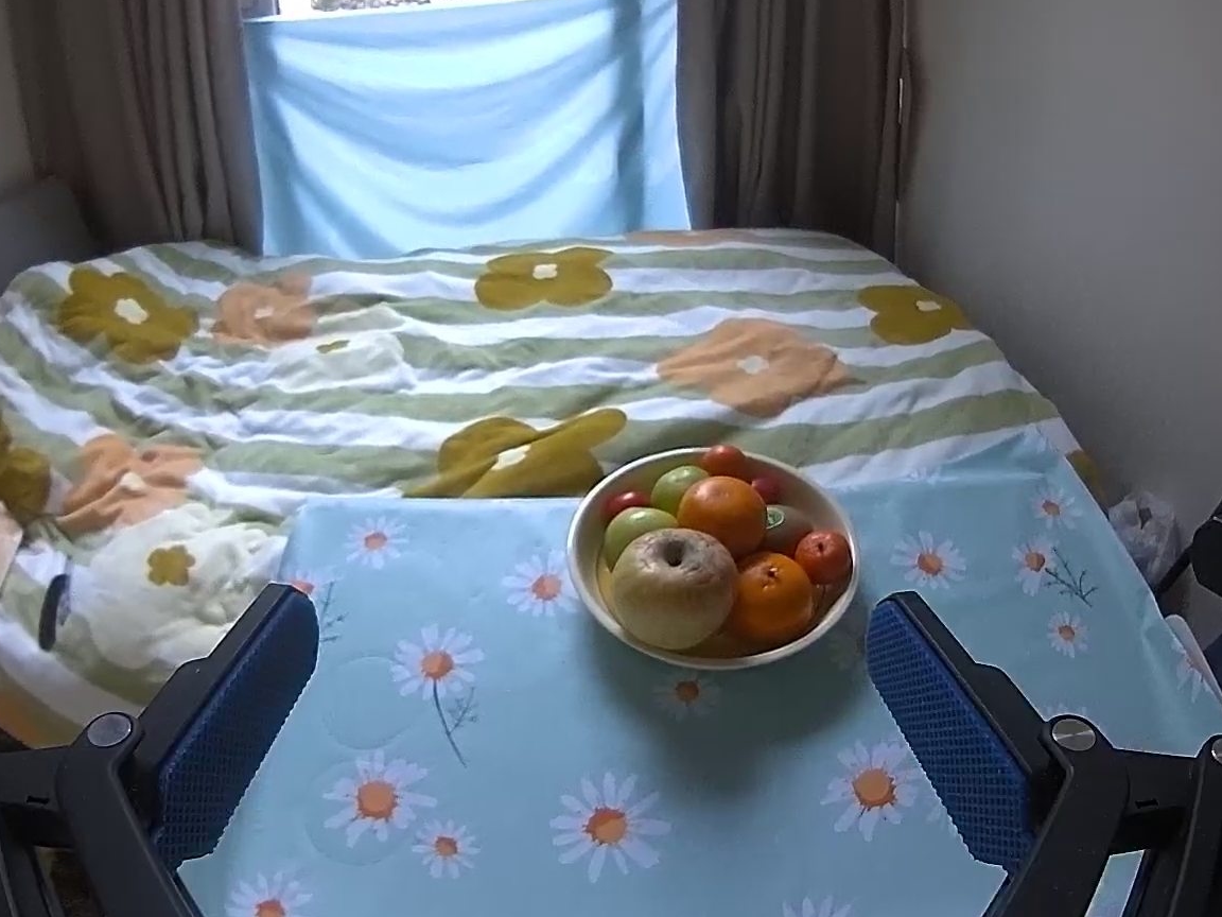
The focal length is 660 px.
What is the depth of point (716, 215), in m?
1.595
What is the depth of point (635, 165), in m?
1.620
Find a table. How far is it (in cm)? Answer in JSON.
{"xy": [600, 829], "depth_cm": 29.9}
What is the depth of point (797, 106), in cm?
140.7
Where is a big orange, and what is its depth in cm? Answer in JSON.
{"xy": [722, 513], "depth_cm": 39.3}
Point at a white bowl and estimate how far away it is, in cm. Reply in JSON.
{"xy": [590, 595], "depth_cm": 39.6}
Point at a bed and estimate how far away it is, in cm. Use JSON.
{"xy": [494, 362], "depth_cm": 103.5}
